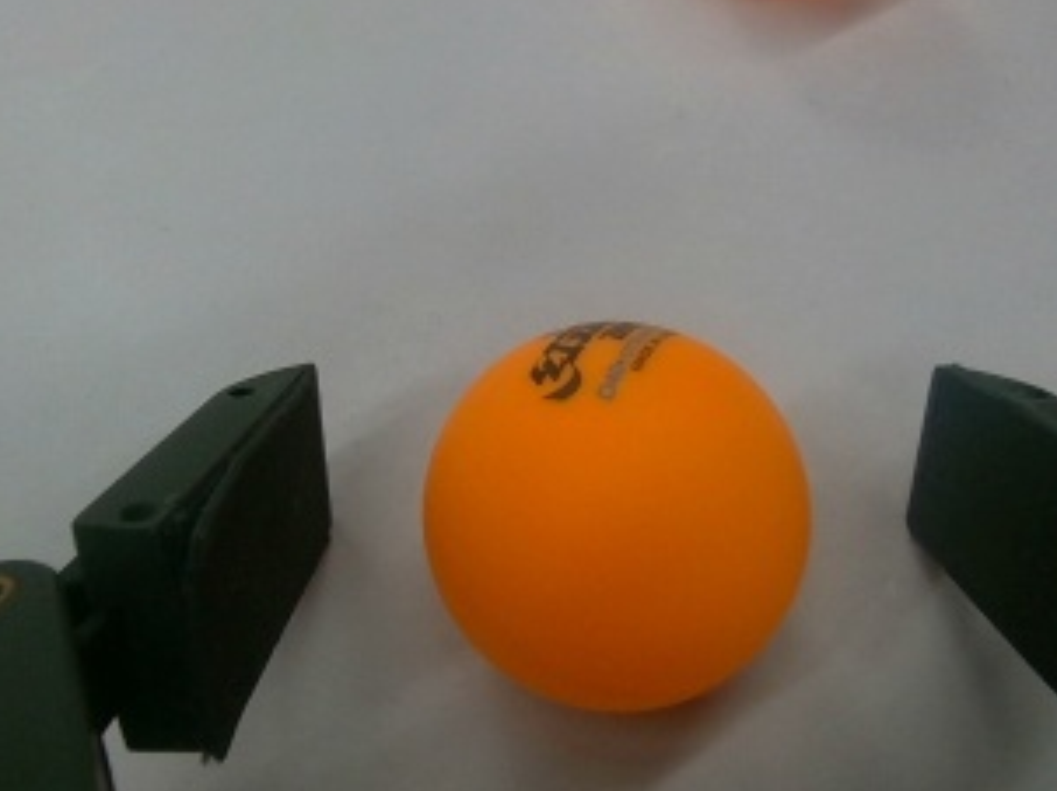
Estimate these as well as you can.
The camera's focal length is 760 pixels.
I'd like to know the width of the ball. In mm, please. About 37 mm.
